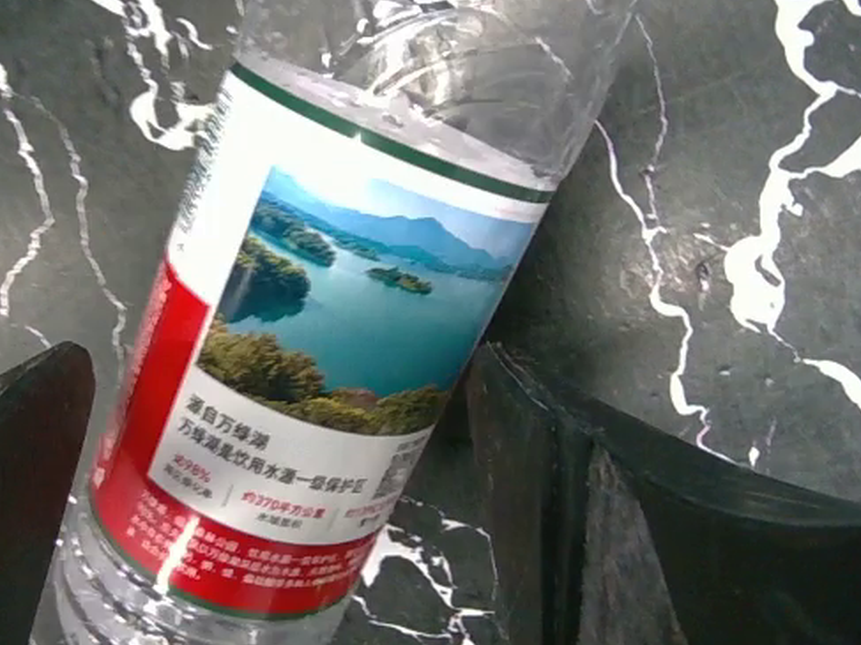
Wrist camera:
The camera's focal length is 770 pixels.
Input: how much to nudge the hand left or right for the bottle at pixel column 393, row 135
Measure in inches.
Output: Right 0.8 in.
Input: find the forward offset of the bottle from the fingertips along the tool axis
Measure in inches.
Output: 0.2 in.
